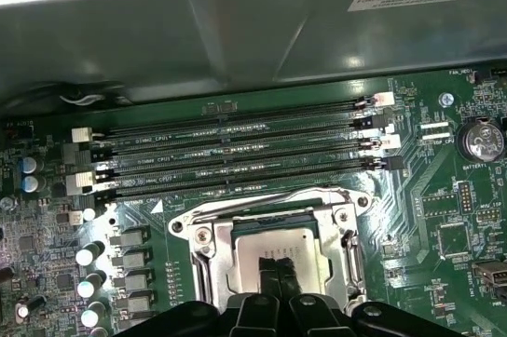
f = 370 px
As the camera sees it, how much left or right, up or down, and forward or back does the coin battery at (478, 141) need to travel to get to the cpu at (282, 252)?
left: 10.1cm, down: 5.4cm and back: 0.8cm

Is the coin battery thinner than 3.6cm across?
yes

